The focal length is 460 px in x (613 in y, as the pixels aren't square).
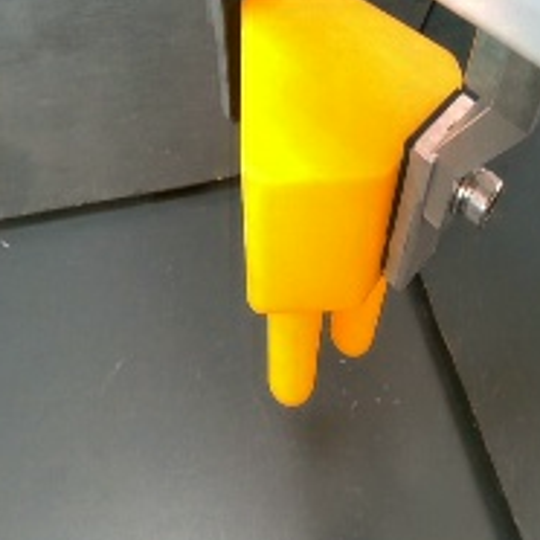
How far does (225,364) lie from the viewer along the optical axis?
9.72 inches

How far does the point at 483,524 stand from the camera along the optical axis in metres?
0.204

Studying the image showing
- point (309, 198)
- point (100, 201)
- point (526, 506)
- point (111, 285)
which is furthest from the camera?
point (100, 201)

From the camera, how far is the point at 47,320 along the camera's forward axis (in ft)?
0.865

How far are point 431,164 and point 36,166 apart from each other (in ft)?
0.866

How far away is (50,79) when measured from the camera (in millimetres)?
281

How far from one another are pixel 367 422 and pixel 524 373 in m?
0.076

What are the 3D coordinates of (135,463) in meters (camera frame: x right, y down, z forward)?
(-0.065, 0.070, 0.224)

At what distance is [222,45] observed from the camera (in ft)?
0.478

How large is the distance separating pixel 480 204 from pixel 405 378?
0.496 feet

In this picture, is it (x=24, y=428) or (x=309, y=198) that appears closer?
(x=309, y=198)

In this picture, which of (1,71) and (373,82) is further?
(1,71)

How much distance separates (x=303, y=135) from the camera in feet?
0.355

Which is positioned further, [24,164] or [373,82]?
[24,164]

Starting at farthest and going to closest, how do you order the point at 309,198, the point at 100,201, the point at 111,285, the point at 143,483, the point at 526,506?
the point at 100,201
the point at 111,285
the point at 143,483
the point at 526,506
the point at 309,198

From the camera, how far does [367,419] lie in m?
0.230

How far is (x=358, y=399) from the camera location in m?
0.235

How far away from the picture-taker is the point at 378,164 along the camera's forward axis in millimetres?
103

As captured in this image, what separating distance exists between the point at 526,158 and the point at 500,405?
3.78 inches

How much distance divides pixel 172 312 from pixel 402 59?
0.178 meters

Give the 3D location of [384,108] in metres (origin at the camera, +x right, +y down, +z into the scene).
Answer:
(0.029, -0.031, 0.114)

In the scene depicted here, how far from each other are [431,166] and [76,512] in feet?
0.650

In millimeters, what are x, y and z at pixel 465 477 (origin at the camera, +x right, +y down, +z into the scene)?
(94, 75, 214)
